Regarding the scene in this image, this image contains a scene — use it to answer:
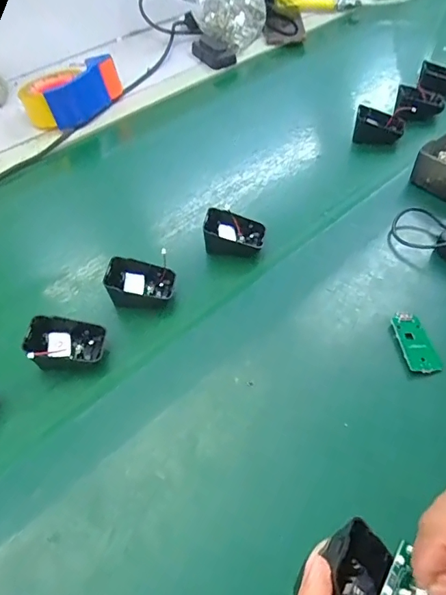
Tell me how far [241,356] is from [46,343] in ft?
0.589

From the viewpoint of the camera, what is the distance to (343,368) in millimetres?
415

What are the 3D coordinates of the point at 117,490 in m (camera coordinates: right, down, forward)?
(-0.081, 0.147, 0.349)

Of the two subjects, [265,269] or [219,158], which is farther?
[219,158]

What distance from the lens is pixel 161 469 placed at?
357 mm

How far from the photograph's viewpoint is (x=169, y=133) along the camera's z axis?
0.820 metres

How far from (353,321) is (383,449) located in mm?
128

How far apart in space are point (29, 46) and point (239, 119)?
69.9 centimetres

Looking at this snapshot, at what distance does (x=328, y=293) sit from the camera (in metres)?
0.469

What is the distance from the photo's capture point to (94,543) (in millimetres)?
330

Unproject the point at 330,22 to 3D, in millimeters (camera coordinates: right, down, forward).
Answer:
(240, -612, 1018)

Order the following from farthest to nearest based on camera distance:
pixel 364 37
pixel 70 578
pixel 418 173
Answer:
pixel 364 37
pixel 418 173
pixel 70 578

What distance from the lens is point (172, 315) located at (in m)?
0.465

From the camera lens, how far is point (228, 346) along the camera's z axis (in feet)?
1.409

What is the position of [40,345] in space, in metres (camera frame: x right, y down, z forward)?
(-0.165, 0.043, 0.414)

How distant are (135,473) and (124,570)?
6.5cm

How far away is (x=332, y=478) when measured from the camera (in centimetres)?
35.3

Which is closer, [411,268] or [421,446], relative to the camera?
[421,446]

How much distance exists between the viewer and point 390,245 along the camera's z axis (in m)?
0.510

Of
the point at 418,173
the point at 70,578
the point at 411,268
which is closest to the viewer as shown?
the point at 70,578

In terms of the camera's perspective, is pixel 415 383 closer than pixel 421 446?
No

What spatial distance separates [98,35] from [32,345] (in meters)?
1.009

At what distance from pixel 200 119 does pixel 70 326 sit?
547 mm
